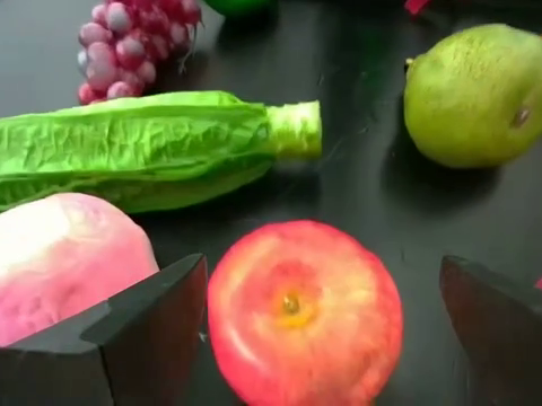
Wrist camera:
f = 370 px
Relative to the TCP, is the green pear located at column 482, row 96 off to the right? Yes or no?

yes

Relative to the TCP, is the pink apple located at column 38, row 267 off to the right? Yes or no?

no

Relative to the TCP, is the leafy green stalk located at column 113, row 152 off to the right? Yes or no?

no

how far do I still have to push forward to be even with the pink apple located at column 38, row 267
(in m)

The pink apple located at column 38, row 267: 0.013m.

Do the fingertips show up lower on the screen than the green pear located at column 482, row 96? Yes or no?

Yes.

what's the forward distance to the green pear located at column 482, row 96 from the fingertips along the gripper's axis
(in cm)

8.1cm from the fingertips.

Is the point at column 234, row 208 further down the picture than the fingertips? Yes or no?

No.

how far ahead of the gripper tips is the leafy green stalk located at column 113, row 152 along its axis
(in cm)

8.2cm ahead.

